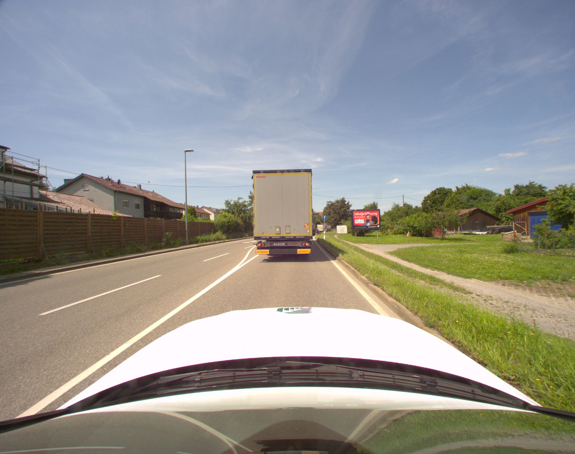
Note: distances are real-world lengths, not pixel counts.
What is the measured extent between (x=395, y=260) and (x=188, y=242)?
1628 centimetres

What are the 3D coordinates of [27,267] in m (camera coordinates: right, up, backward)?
(-9.34, -1.47, -7.60)

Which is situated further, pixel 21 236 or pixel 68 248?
pixel 68 248

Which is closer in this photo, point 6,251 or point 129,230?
point 6,251

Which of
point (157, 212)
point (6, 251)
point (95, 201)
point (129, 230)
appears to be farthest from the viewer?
point (157, 212)

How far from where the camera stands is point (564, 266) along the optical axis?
8.39 metres

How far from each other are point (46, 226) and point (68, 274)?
9.31 ft

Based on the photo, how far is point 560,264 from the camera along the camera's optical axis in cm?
861

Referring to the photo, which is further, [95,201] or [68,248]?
[95,201]

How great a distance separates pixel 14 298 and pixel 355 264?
884 cm

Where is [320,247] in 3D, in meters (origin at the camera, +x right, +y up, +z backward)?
(2.21, -1.61, -16.38)

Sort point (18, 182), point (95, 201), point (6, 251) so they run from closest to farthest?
point (6, 251) < point (18, 182) < point (95, 201)

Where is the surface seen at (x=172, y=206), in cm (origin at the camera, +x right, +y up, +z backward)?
(-2463, 388, -4440)

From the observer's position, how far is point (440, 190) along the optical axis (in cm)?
6333

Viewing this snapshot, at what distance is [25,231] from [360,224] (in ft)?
95.1

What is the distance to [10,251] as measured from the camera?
24.3ft

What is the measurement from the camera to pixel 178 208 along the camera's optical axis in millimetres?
47149

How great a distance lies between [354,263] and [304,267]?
5.99 ft

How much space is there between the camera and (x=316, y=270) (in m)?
7.36

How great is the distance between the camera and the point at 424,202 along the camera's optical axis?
2580 inches

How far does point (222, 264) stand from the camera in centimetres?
895

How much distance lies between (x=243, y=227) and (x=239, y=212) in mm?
2477

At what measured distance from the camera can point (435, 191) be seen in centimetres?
6448
